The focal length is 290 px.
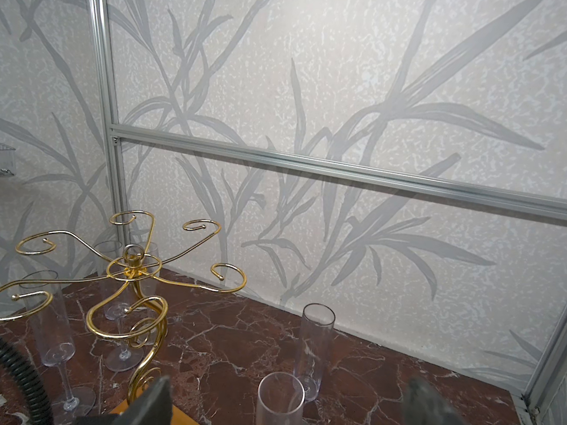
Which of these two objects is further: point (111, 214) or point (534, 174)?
point (111, 214)

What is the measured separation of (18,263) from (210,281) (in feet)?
1.602

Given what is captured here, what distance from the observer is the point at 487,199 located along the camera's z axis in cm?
55.8

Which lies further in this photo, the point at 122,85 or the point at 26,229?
the point at 122,85

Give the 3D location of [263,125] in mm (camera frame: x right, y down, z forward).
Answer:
(-51, -202, 737)

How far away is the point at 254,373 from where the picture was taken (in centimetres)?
60.4

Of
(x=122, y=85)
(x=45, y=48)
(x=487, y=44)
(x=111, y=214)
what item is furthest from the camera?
(x=111, y=214)

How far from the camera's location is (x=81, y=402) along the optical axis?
51.2 centimetres

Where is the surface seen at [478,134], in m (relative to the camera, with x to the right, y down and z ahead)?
(0.377, -0.141, 0.572)

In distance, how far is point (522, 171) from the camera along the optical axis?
56.0cm

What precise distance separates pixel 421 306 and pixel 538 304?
0.736 feet

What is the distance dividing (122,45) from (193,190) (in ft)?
1.378

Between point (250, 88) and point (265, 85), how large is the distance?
0.137 feet

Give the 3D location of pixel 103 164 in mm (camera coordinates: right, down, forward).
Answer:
(-562, -140, 919)

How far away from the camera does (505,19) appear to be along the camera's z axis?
20.31 inches

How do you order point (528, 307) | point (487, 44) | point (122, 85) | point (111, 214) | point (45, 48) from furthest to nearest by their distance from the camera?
point (111, 214) > point (122, 85) > point (45, 48) > point (528, 307) > point (487, 44)

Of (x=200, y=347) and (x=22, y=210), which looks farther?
(x=22, y=210)

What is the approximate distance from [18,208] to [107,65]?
433 millimetres

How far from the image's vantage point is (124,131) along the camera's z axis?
88.0cm

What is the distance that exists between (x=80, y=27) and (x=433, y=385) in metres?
1.191

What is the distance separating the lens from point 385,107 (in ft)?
2.044

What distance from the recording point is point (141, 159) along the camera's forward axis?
913mm

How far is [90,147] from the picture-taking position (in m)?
0.874
